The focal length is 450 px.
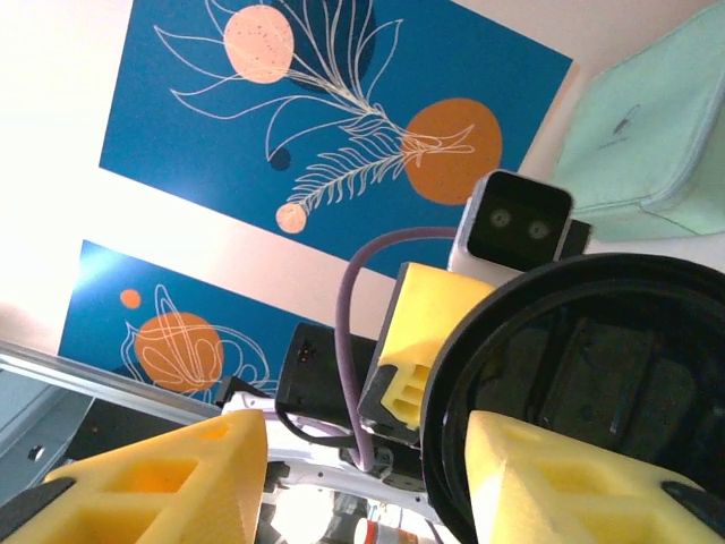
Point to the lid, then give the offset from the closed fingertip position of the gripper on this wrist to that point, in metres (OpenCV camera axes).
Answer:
[612, 363], offset (0.064, -0.010, 0.020)

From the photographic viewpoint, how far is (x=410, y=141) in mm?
683

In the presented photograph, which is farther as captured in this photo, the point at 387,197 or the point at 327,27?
the point at 387,197

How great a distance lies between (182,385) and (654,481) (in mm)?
859

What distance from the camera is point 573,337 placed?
0.379 feet

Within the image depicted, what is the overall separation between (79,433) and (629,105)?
3.538 ft

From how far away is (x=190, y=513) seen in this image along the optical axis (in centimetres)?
5.7

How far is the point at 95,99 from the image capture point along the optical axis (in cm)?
65.1

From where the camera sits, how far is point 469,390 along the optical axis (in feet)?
0.373

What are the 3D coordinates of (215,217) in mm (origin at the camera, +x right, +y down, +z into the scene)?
(-232, -88, 714)

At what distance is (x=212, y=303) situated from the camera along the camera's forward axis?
0.763 metres

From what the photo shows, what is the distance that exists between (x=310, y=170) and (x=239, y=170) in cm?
11.1

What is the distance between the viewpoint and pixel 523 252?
199mm

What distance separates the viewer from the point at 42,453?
12.815 ft

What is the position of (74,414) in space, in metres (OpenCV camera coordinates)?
(-2.751, 1.366, 4.237)

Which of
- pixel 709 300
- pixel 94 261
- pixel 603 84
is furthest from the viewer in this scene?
pixel 94 261

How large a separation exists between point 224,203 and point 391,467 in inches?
20.89

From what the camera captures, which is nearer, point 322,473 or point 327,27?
point 322,473
